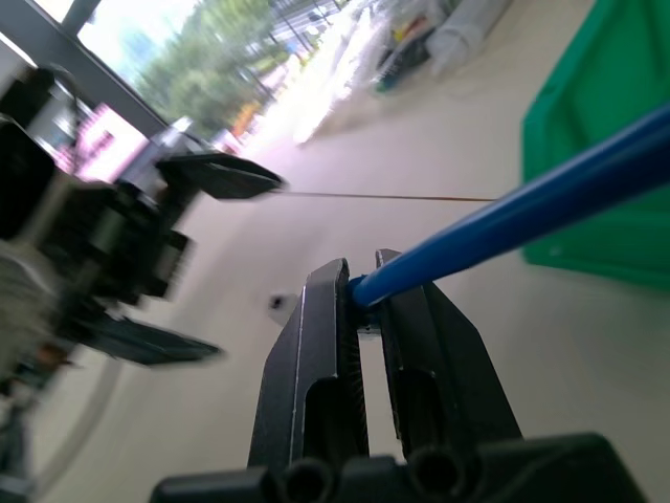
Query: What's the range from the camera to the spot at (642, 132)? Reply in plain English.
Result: The spot at (642, 132) sits 4.2 cm from the camera.
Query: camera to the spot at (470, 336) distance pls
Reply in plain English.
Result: From the lens, the spot at (470, 336) is about 6.8 cm away.
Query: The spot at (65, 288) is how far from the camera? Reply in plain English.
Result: The distance from the camera to the spot at (65, 288) is 17.4 cm.
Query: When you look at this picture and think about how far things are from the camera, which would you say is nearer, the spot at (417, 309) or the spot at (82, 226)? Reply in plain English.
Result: In the depth comparison of the spot at (417, 309) and the spot at (82, 226), the closer one is the spot at (417, 309).
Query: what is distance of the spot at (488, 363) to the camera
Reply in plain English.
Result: The camera is separated from the spot at (488, 363) by 6.5 cm.
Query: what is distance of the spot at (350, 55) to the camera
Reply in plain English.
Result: The spot at (350, 55) is at a depth of 49.6 cm.
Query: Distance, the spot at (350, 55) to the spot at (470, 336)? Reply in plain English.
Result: The real-world distance between the spot at (350, 55) and the spot at (470, 336) is approximately 49.5 cm.
